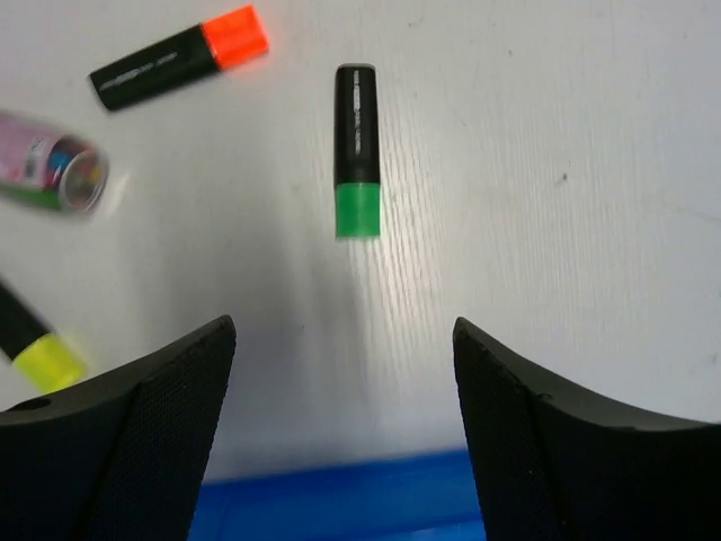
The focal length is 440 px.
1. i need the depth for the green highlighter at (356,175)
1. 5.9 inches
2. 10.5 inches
2
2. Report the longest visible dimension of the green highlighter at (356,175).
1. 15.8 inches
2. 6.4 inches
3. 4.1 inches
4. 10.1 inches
3
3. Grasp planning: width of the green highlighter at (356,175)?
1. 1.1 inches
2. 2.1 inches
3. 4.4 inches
1
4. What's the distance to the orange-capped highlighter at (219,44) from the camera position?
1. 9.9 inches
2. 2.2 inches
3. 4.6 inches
1
